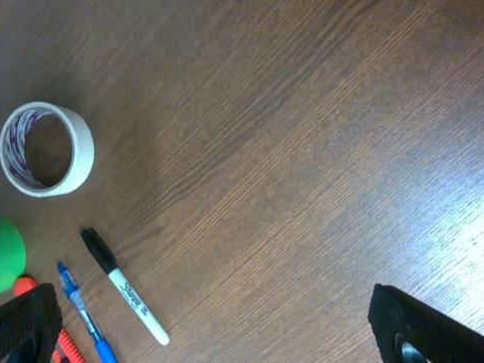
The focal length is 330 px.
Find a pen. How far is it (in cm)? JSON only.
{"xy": [103, 255], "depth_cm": 32.1}
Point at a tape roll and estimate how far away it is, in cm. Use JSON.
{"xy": [20, 122], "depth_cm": 32.5}
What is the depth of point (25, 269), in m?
0.350
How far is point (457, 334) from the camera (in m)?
0.065
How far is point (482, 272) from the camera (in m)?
0.253
